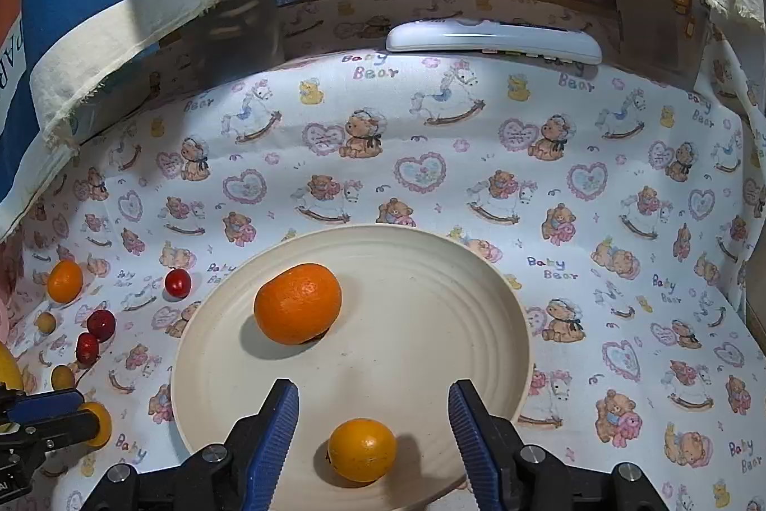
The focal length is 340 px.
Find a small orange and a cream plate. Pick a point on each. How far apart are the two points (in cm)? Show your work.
Small orange: pixel (297, 305), depth ~ 17.2 cm
Cream plate: pixel (428, 317), depth ~ 20.1 cm
Gap across the image ~ 7.2 cm
Depth gap = 20.1 - 17.2 = 2.9 cm
Total distance = sqrt(gap across the image**2 + depth gap**2) = sqrt(7.2**2 + 2.9**2) = 7.8 cm
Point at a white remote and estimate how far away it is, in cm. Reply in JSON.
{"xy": [453, 34], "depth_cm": 15.9}
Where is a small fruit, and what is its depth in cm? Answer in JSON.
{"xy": [360, 444], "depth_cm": 12.8}
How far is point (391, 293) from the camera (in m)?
0.217
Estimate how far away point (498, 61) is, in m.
0.165
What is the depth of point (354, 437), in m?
0.130
